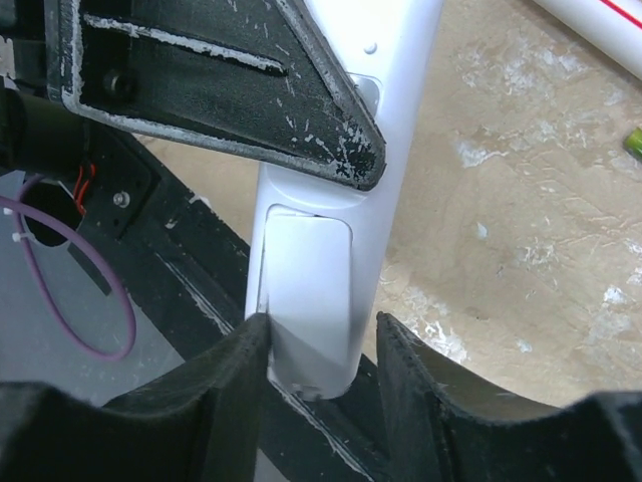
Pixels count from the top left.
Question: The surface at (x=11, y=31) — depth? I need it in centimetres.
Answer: About 10.3 cm.

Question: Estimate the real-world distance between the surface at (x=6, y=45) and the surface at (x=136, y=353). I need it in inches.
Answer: They're about 12.2 in apart.

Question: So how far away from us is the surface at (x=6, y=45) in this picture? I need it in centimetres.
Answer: Approximately 10.2 cm.

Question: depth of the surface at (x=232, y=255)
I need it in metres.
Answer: Close to 0.330 m.

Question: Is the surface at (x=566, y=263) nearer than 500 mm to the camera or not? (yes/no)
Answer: yes

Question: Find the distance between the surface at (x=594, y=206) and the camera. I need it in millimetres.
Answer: That's 233 mm.

